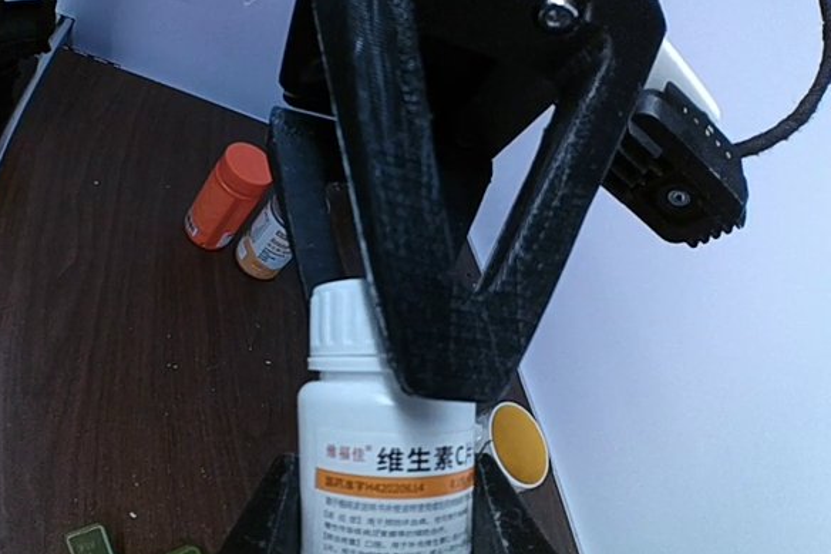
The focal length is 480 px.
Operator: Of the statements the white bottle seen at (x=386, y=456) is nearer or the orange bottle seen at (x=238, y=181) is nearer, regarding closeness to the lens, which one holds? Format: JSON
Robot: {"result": "the white bottle is nearer"}
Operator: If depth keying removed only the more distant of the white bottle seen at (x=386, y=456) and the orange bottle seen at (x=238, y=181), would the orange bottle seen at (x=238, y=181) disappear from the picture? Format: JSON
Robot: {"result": "yes"}
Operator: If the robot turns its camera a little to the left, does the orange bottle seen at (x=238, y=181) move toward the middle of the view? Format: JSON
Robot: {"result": "yes"}
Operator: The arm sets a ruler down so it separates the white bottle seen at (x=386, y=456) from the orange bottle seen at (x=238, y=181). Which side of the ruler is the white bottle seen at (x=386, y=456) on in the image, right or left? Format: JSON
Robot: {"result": "right"}
